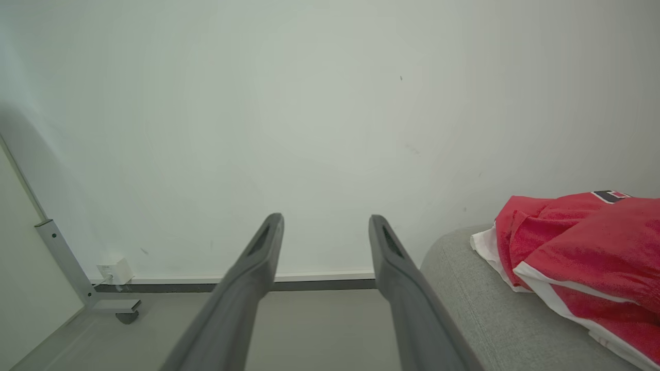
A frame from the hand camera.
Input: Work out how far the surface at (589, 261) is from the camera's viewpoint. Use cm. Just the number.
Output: 19.8
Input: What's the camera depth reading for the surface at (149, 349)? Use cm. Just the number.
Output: 70.7
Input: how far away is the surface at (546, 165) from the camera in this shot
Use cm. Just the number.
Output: 58.0
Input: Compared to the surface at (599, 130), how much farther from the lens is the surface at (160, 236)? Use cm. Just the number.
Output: 29.1
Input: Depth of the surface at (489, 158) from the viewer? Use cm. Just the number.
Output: 59.2
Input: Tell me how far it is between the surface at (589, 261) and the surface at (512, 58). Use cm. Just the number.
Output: 49.4
